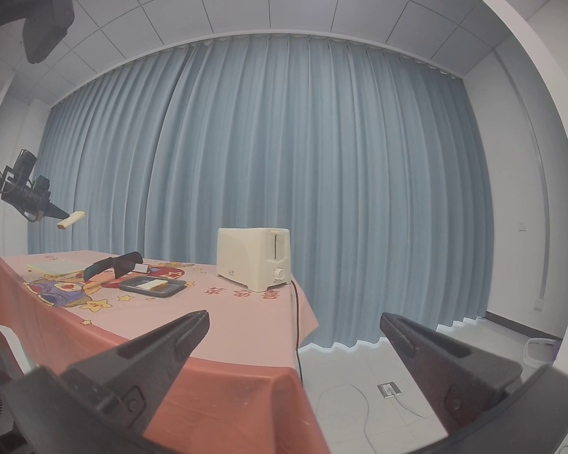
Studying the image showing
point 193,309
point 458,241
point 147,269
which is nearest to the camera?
point 193,309

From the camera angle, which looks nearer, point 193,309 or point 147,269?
point 193,309

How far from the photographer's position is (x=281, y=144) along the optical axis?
125.9cm

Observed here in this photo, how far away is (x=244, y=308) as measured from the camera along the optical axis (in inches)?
13.54

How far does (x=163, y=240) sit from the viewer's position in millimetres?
1295

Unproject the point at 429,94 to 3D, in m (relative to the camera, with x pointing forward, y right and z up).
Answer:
(1.256, 1.452, 1.352)

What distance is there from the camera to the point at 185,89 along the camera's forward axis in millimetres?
1315

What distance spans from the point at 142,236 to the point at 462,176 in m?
2.819

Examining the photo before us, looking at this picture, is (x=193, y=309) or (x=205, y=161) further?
(x=205, y=161)

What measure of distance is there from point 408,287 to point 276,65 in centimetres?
224.1

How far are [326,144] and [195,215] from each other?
1094 mm

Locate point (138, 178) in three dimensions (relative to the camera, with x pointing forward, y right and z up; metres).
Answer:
(1.280, -1.221, 0.403)

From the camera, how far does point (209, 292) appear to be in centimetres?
42.7

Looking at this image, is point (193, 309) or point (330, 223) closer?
point (193, 309)

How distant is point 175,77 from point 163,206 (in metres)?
1.276

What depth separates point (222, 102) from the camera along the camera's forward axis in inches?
51.46

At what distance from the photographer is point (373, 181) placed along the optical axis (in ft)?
4.166

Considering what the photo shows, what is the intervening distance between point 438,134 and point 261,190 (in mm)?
1675

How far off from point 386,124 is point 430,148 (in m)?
0.459

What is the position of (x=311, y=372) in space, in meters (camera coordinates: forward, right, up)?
(0.979, 0.163, -0.935)

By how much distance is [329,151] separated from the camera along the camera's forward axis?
127.5 centimetres

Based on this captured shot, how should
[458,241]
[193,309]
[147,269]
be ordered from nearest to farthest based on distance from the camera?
[193,309] → [147,269] → [458,241]

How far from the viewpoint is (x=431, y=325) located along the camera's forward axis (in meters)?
1.219
